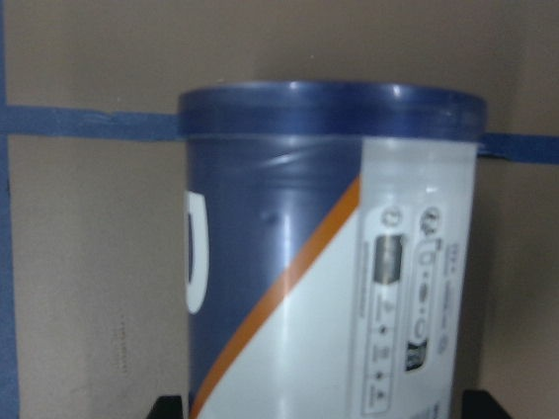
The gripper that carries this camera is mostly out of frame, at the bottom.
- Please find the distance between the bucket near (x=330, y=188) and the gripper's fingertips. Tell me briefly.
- 9.8 centimeters, roughly.
